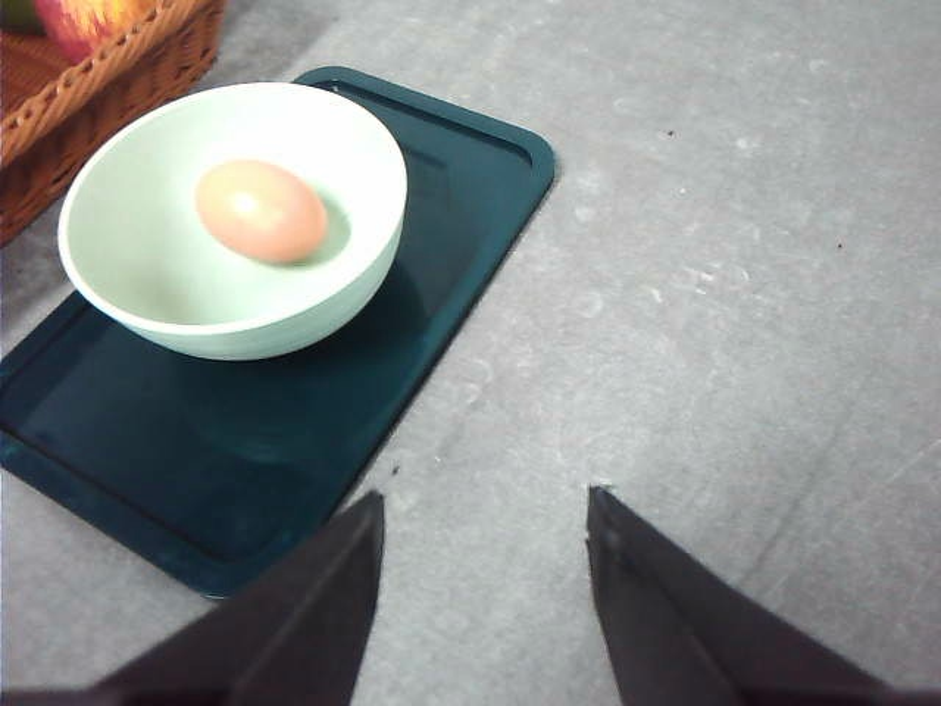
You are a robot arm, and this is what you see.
The bowl near (x=138, y=253) is roughly 12.6 cm across.
The egg near (x=256, y=206) is roughly 5.8 cm across.
The z-distance from the camera to the bowl near (x=138, y=253) is 27.9 cm.
